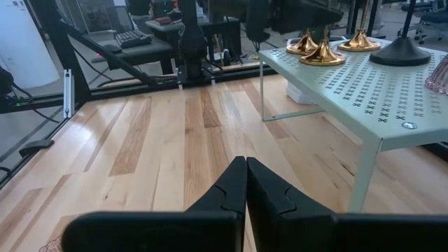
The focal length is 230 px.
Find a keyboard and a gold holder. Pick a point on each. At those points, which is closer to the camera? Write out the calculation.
Keyboard: pixel (131, 38), depth ≈ 117.0 cm
Gold holder: pixel (305, 46), depth ≈ 38.5 cm
Comparison: 38.5 < 117.0
Answer: gold holder
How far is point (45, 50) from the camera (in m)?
3.23
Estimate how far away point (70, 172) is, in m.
0.41
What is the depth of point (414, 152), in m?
0.37
